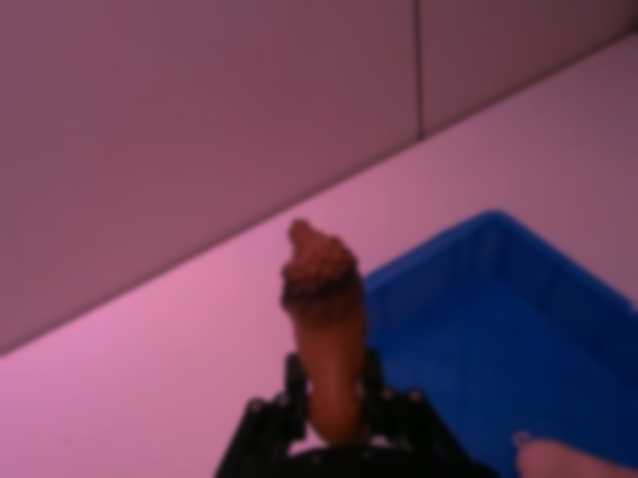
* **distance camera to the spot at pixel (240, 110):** 0.398 meters.
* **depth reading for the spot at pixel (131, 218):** 0.405 meters.
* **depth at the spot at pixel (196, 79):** 0.361 meters.
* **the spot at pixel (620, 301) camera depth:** 0.253 meters.
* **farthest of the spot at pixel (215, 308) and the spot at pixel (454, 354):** The spot at pixel (215, 308).
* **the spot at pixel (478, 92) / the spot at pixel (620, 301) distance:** 0.384 meters.
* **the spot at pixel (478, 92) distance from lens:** 0.550 meters.
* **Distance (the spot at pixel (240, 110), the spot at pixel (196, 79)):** 0.053 meters.
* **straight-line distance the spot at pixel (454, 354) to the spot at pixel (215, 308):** 0.230 meters.
